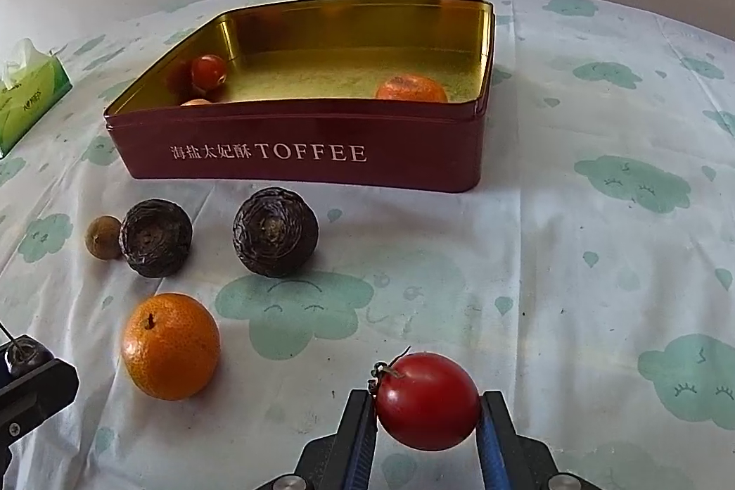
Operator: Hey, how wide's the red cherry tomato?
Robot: around 0.027 meters
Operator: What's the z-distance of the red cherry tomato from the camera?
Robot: around 0.107 meters
